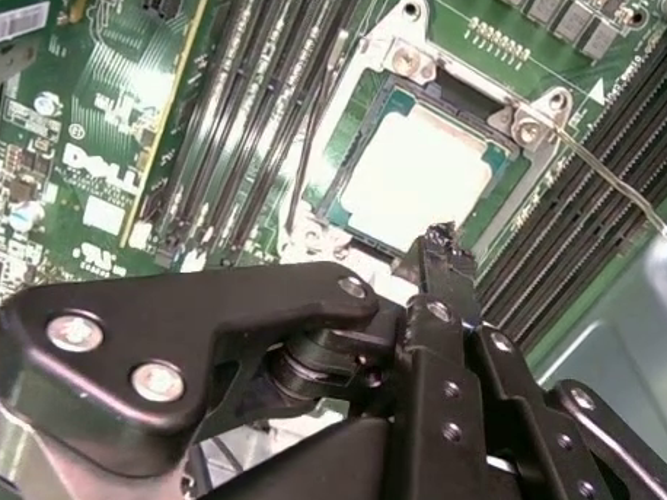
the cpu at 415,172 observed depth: 19.7 centimeters.
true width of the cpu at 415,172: 4.2 centimeters.
